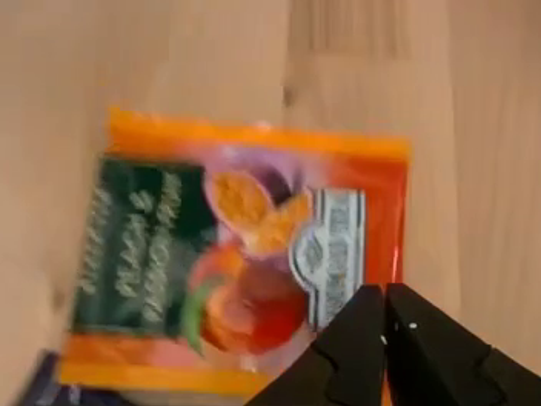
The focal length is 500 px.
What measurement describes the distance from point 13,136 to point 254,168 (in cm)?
6.4

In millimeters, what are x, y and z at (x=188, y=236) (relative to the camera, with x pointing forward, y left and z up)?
(117, 19, -8)

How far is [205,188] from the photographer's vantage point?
4.76 inches

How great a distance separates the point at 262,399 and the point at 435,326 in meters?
0.034

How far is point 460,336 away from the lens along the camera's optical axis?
0.075 meters

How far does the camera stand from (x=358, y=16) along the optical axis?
147mm

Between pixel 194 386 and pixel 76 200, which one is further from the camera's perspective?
pixel 76 200

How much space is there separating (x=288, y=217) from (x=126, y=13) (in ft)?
0.257

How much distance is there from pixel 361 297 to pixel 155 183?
0.058 metres

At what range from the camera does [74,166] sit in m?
0.132

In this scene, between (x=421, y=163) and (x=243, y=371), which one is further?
(x=421, y=163)

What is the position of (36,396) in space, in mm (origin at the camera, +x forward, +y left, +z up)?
(114, 52, -43)

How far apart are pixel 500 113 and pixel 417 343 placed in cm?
9.3

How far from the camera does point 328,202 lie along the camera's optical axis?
0.389 feet

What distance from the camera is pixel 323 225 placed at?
117 millimetres

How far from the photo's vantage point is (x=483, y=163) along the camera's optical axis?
133mm

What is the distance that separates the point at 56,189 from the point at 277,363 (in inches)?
2.78

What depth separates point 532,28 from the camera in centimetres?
14.7

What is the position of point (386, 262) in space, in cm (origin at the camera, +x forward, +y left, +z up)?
(11.7, -2.8, -1.4)

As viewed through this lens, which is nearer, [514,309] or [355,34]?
[514,309]

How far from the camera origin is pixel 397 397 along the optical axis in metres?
0.078
